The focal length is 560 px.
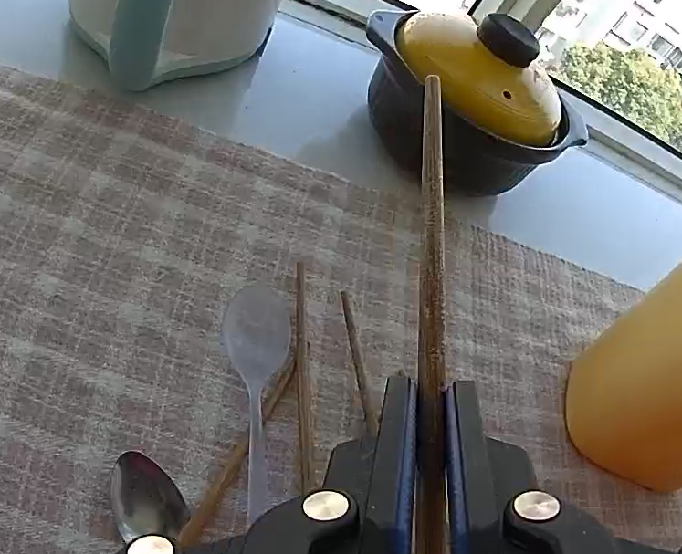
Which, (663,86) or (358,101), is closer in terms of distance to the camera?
(358,101)

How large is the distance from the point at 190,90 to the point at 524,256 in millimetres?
281

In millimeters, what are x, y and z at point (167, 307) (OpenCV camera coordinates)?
(-91, 16, 285)

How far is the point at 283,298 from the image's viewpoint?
31.6 cm

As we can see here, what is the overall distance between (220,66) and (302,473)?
11.45 inches

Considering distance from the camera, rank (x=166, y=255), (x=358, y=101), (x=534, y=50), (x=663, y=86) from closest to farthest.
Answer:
(x=166, y=255) < (x=534, y=50) < (x=358, y=101) < (x=663, y=86)

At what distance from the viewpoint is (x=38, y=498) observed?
0.21 m

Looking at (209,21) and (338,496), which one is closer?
(338,496)

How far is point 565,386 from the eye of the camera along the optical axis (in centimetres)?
35.9

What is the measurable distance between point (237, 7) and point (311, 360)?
239mm

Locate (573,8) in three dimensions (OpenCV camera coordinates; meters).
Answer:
(0.239, -0.286, 0.511)

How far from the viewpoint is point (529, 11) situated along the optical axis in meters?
0.48

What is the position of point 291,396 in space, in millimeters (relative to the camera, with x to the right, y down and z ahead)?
(-26, 61, 284)

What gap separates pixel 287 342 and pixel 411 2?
411mm

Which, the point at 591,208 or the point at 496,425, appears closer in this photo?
the point at 496,425

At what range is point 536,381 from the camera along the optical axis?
35.1 centimetres

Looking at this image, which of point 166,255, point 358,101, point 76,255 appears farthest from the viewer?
point 358,101

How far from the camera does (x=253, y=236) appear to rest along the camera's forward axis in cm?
33.1

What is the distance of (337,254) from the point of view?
0.35 meters

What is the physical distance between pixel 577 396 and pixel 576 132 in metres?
0.22

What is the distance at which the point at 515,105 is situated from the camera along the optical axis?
1.215ft

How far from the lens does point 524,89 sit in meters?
0.38

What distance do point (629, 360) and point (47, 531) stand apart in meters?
0.32
